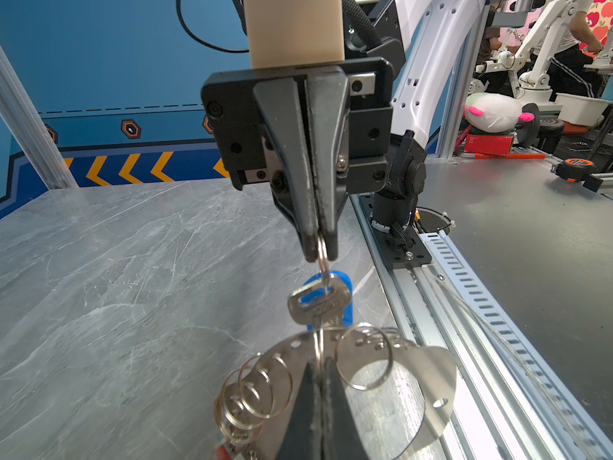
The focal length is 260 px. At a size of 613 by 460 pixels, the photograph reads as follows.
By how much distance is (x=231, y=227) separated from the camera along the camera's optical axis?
0.48 meters

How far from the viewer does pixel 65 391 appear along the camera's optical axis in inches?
10.52

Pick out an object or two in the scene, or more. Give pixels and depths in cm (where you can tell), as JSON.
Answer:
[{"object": "small ring", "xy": [323, 263]}, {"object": "silver key", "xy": [319, 305], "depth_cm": 10.3}, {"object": "thin split ring", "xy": [338, 355]}, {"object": "keyring", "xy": [389, 369]}]

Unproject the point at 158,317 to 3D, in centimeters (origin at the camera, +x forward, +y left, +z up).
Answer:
(32.9, 18.0, -9.9)

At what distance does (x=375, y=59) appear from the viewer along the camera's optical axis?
0.14m

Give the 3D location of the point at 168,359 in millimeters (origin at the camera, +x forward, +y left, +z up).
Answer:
(284, 146, -128)

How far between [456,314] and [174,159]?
2.321 ft

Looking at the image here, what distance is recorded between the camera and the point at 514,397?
0.23m

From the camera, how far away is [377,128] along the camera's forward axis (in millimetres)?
148

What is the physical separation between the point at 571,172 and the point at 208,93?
730 millimetres

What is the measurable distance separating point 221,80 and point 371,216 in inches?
14.11

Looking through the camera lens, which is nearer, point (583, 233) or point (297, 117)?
point (297, 117)

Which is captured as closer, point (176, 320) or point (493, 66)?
point (176, 320)

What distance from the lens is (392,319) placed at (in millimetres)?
302

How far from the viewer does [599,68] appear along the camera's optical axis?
190.9 cm

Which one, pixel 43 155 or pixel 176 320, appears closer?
pixel 176 320

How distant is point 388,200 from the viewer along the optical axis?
0.39 meters

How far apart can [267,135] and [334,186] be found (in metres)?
0.05
